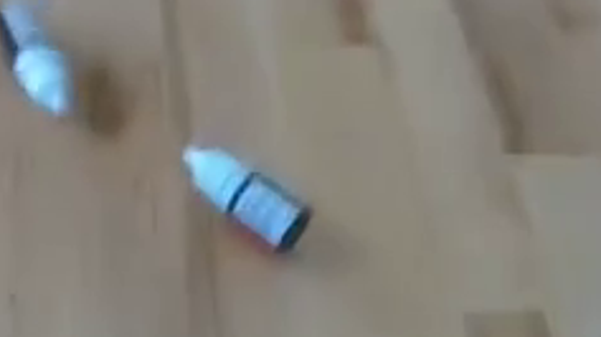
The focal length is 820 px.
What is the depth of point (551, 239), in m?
0.312
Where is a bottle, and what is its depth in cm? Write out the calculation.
Position in the image: (259, 203)
Opposite edges: (186, 153), (300, 234)
Size in the image = sqrt((300 - 186)**2 + (234 - 153)**2) = 140 px
True size ~ 5.0 cm
Distance = focal length * true size / size in the image = 820 * 5.0 / 140 = 29.3 cm
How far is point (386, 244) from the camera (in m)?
0.299
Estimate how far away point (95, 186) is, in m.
0.294
